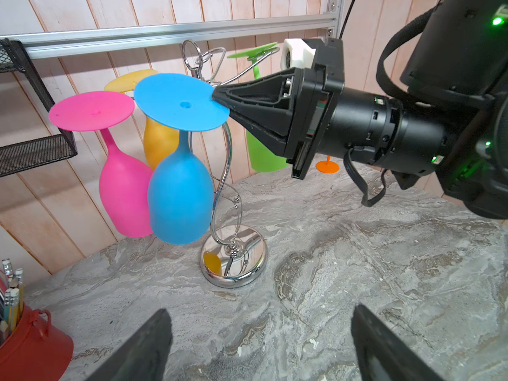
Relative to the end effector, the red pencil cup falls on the left.
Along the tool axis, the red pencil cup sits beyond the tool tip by 0.108m.
